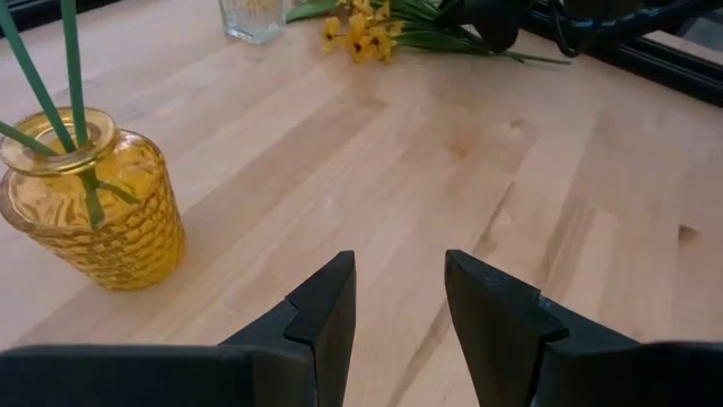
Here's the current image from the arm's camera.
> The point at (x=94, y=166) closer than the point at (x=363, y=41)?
yes
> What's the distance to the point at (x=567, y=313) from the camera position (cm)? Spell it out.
seven centimetres
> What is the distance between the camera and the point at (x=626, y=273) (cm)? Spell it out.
twenty-eight centimetres
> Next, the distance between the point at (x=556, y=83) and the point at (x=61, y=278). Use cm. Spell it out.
fifty-one centimetres
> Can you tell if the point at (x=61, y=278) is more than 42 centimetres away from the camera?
no
